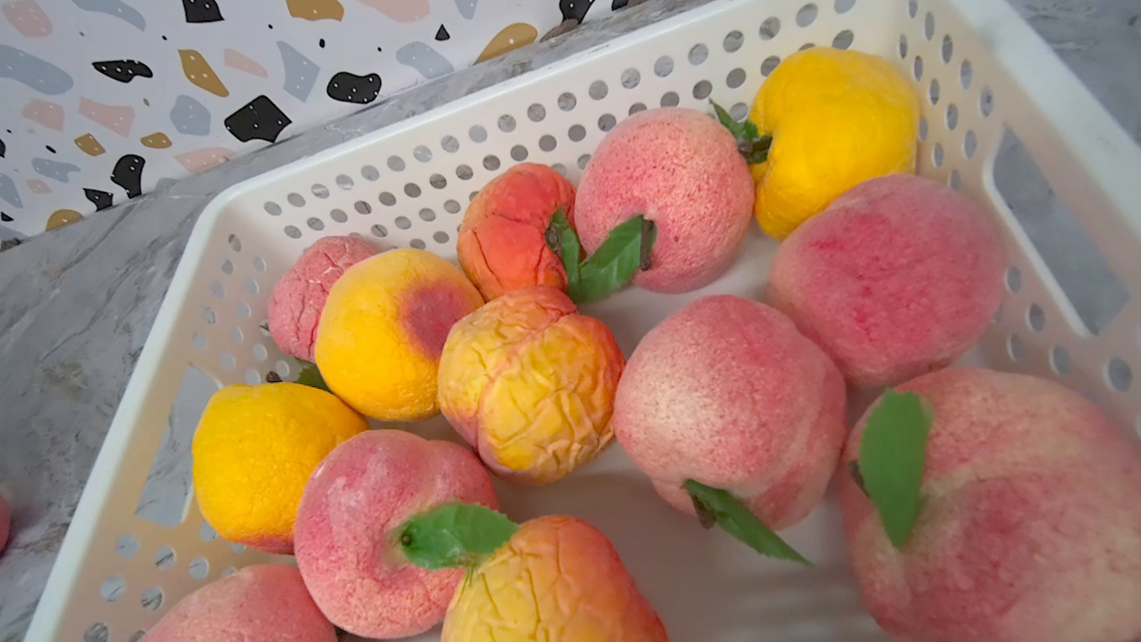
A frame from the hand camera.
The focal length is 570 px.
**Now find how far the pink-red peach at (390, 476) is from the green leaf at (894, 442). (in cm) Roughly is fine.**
~14 centimetres

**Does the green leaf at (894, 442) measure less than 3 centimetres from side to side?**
yes

